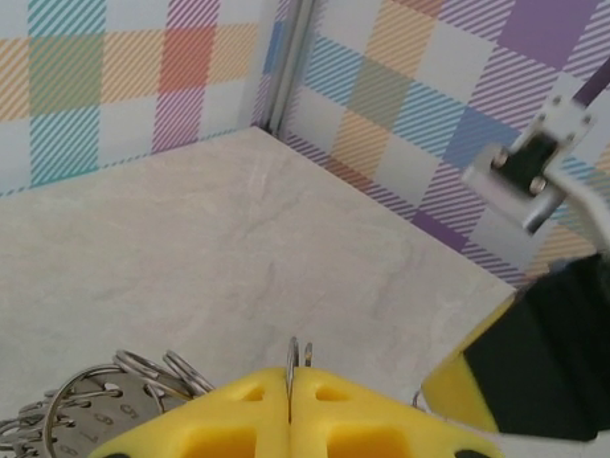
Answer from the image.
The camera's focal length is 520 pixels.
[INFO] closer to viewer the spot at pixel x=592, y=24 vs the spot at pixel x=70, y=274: spot at pixel x=70, y=274
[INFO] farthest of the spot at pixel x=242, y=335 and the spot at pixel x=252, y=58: spot at pixel x=252, y=58
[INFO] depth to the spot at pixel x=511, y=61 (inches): 26.1
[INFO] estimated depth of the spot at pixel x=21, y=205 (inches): 21.5
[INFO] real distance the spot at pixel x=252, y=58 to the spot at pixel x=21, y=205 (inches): 16.0
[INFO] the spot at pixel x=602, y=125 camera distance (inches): 24.7
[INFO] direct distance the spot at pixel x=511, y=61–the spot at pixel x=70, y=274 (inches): 22.8
